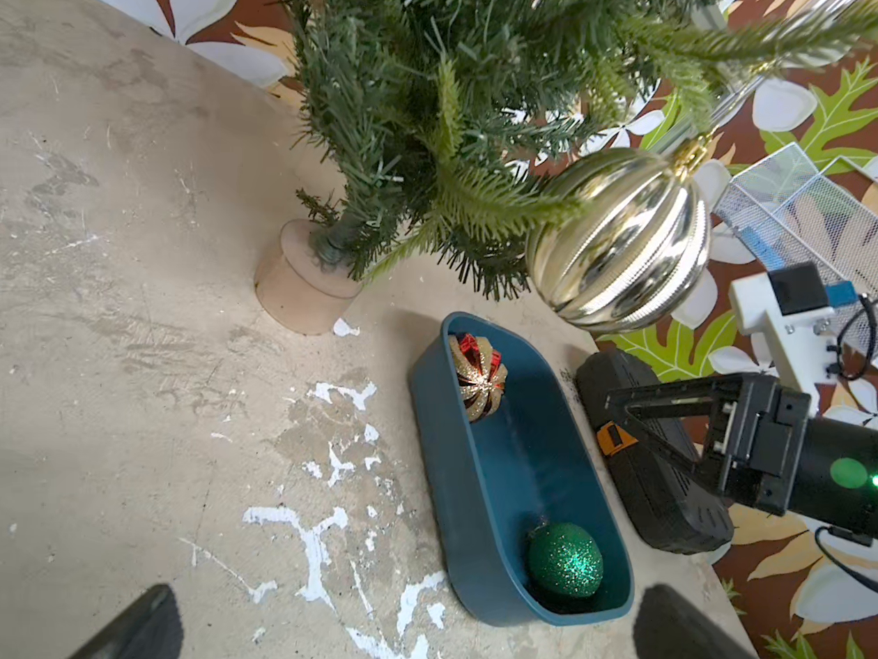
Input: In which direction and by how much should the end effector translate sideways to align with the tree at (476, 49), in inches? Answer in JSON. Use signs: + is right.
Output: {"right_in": 1.0}
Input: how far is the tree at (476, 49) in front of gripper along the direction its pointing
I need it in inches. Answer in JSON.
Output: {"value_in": 6.0}
